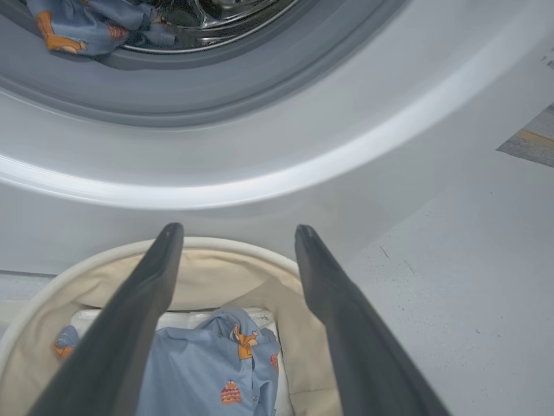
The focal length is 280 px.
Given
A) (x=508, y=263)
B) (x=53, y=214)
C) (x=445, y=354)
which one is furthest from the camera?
(x=508, y=263)

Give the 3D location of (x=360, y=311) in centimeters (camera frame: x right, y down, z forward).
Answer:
(2.1, 2.6, 7.5)

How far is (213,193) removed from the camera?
0.867 feet

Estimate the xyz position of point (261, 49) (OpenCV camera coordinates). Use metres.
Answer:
(-0.011, -0.112, 0.196)

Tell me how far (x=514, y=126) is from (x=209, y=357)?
12.48 inches

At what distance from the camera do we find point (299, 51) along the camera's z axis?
0.560 feet

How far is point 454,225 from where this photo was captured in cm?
80.4

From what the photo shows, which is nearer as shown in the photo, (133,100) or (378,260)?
(133,100)

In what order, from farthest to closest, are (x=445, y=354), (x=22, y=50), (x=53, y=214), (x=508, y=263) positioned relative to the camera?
1. (x=508, y=263)
2. (x=445, y=354)
3. (x=53, y=214)
4. (x=22, y=50)

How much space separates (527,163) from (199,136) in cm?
143.7

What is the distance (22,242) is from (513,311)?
3.128 ft

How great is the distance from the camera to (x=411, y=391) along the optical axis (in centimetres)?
5.7

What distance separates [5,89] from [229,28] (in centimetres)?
16.7

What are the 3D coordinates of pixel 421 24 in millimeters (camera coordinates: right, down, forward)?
(84, -106, 166)

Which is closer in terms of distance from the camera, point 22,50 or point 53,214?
point 22,50

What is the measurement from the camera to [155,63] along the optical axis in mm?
218

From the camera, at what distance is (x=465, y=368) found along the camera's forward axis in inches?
22.17

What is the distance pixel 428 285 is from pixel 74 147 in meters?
0.693

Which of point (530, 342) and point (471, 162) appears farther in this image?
point (530, 342)

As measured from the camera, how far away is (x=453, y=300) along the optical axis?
25.62 inches

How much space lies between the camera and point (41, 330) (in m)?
0.221

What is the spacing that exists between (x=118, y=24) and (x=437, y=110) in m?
0.253

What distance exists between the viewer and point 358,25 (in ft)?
0.523
